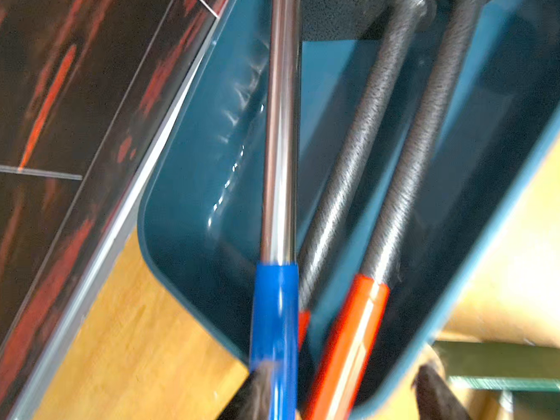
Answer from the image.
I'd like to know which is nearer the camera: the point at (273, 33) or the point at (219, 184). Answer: The point at (273, 33)
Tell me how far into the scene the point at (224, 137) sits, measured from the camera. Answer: Roughly 11.3in
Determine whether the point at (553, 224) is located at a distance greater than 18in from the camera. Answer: No
